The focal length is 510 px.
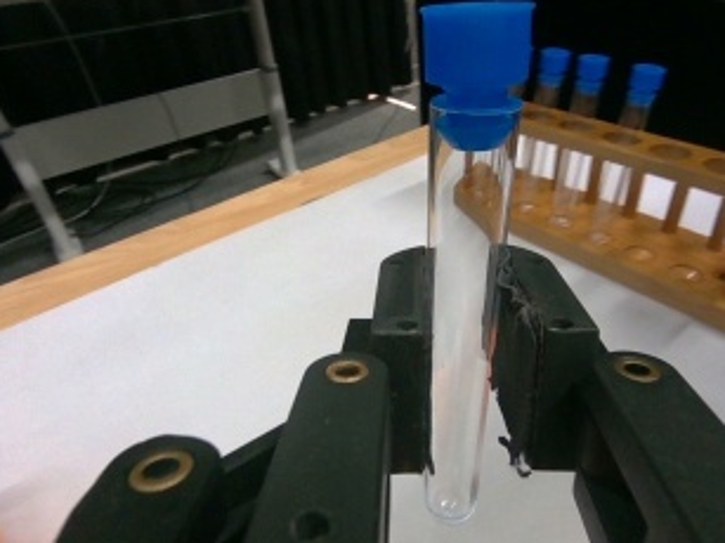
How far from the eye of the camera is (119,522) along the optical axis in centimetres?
5.4

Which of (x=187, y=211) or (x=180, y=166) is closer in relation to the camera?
(x=187, y=211)

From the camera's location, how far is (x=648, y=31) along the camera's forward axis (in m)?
0.873

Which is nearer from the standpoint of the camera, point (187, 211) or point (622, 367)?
point (622, 367)

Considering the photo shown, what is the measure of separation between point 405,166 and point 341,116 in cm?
205.5

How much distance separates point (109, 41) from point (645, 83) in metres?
1.864

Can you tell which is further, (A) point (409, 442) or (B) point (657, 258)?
(B) point (657, 258)

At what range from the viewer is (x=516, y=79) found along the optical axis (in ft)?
0.200

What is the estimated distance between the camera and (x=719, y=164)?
25.4 centimetres

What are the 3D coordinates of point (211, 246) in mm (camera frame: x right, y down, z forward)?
(-113, -19, 402)

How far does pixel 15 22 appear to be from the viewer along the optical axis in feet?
5.117

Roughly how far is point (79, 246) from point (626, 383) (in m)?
1.804

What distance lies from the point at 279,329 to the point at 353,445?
0.262 metres

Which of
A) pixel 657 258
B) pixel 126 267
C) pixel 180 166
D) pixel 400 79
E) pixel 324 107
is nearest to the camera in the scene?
pixel 657 258

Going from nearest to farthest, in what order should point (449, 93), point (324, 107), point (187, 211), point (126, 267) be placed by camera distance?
1. point (449, 93)
2. point (126, 267)
3. point (187, 211)
4. point (324, 107)

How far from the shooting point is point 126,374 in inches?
11.84

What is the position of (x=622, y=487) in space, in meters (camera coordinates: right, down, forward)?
(0.035, 0.029, 0.066)

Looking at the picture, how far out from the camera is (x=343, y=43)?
2334 mm

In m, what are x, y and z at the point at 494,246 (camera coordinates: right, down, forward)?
(0.019, -0.004, 0.073)

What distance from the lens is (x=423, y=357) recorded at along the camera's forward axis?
7.8 centimetres

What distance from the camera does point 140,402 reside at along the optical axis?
11.09 inches

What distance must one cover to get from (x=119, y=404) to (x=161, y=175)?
1932mm

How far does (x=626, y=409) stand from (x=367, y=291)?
0.908 feet
